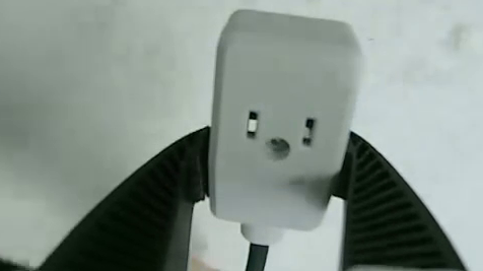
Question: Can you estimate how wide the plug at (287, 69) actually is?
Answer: ~3.3 centimetres

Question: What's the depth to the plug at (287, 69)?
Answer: ~10.2 centimetres

